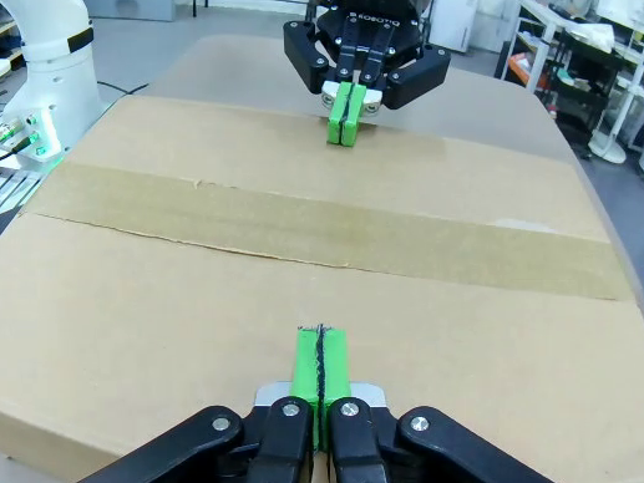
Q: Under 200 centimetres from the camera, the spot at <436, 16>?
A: No
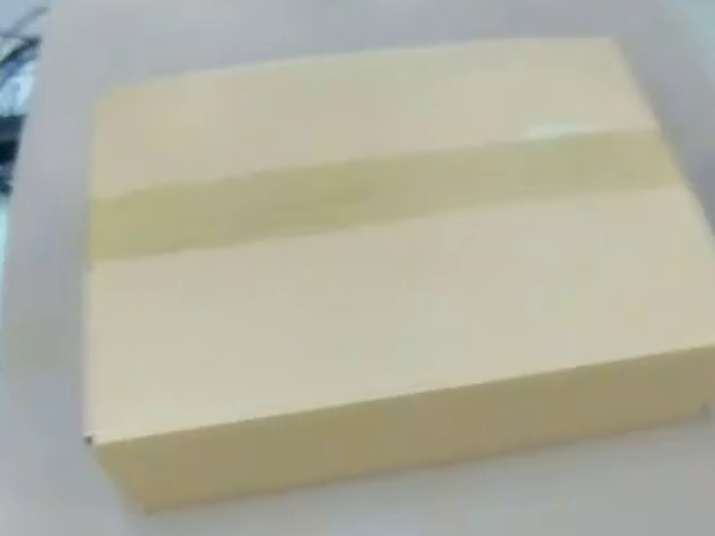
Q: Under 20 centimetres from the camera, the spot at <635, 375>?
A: No
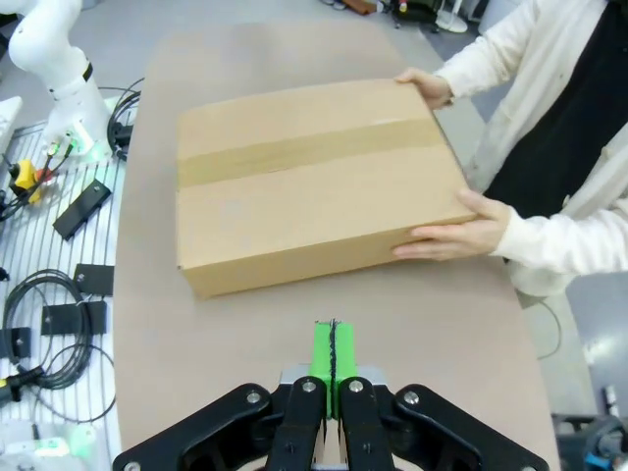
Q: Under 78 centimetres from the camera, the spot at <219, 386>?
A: Yes
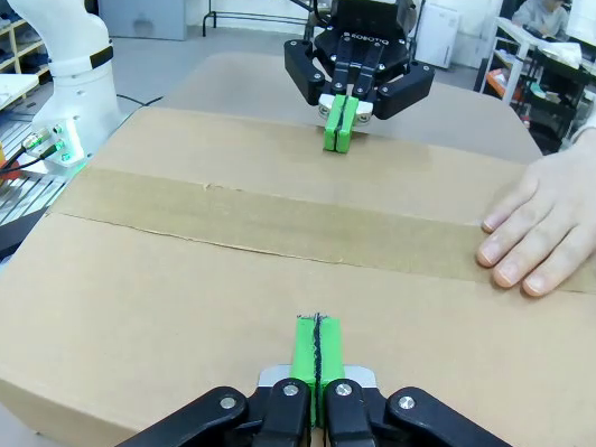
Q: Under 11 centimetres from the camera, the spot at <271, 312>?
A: No
